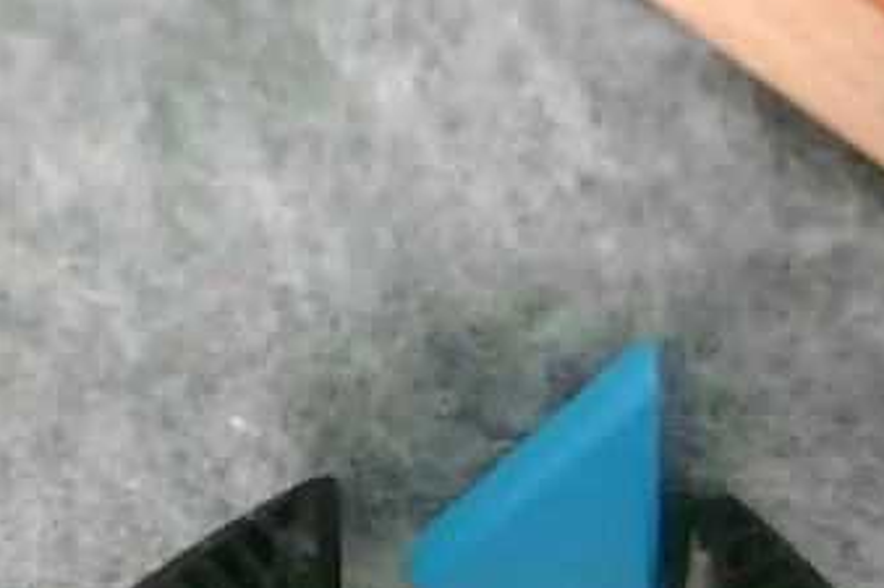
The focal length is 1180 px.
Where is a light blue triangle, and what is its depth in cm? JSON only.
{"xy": [566, 555], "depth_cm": 11.8}
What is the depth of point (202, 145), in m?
0.11
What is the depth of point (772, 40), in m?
0.10
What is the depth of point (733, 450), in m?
0.12
